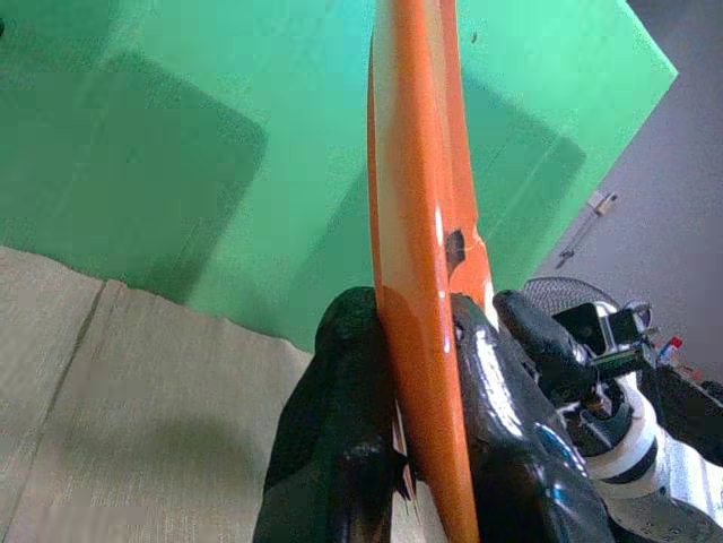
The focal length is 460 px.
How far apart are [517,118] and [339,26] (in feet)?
0.673

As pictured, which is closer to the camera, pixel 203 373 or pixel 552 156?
pixel 203 373

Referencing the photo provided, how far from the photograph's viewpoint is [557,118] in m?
0.486

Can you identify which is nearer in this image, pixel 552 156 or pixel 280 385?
pixel 280 385

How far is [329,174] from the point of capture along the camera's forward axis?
1.412ft

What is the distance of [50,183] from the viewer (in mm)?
355

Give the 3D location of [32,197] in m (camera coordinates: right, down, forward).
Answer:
(-0.258, -0.058, 0.355)

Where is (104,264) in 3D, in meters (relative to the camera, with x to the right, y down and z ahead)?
(-0.225, -0.007, 0.396)

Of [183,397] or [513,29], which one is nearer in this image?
[183,397]

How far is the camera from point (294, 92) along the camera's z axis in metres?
0.388

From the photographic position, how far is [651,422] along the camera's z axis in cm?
27.1

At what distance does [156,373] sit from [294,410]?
321 millimetres

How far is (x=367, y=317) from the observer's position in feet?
0.250

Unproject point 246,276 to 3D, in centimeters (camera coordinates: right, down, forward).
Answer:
(-11.5, 0.4, 44.8)

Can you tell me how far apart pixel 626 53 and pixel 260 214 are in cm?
41.2

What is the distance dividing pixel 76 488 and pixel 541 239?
50.4cm

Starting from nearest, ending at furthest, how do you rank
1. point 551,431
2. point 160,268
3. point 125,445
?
point 551,431, point 125,445, point 160,268

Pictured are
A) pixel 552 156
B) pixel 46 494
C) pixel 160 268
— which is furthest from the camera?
pixel 552 156

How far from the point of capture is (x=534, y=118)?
1.563ft

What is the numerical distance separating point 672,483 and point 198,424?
0.310 m

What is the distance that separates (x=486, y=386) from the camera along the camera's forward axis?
0.062 m

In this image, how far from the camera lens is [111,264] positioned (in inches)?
15.68

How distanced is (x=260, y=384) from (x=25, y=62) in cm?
29.7
